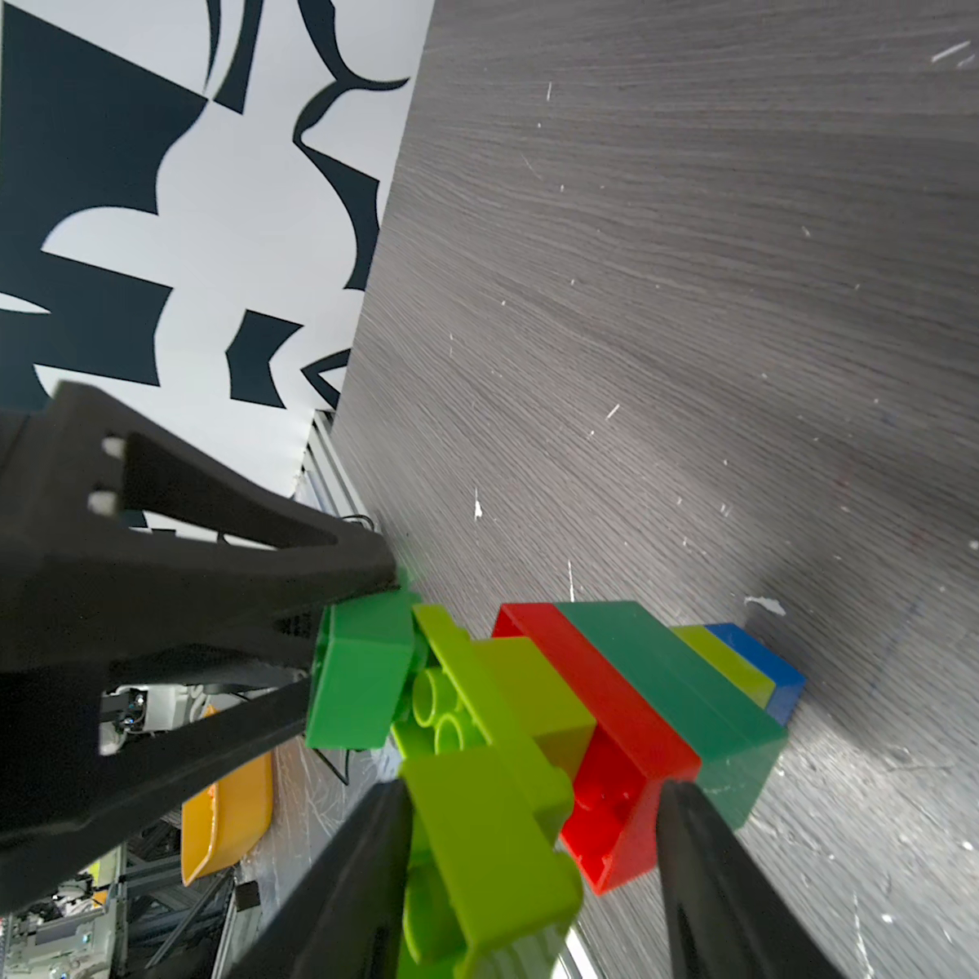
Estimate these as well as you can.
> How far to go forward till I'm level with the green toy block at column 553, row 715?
2.8 cm
